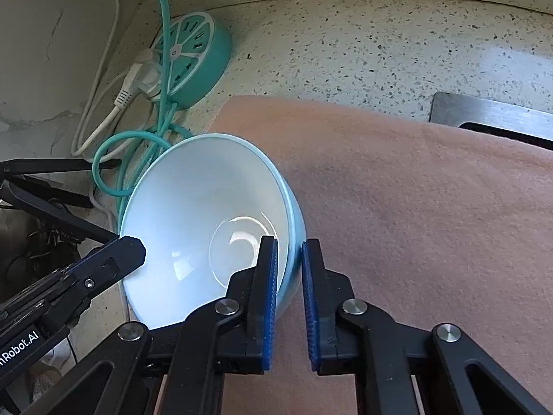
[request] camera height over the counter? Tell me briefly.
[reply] It's 20.2 cm up.
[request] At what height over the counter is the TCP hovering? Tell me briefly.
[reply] The drop is 8.2 cm.
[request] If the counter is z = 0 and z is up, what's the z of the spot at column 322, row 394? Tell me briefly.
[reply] Its height is 3.5 cm.
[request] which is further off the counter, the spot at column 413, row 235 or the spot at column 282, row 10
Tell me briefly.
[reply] It's the spot at column 413, row 235.
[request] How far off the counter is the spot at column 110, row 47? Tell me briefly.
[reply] It's 5.6 cm up.
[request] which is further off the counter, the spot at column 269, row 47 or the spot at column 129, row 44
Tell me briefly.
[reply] It's the spot at column 129, row 44.
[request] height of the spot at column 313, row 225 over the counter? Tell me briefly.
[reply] It's 3.5 cm up.
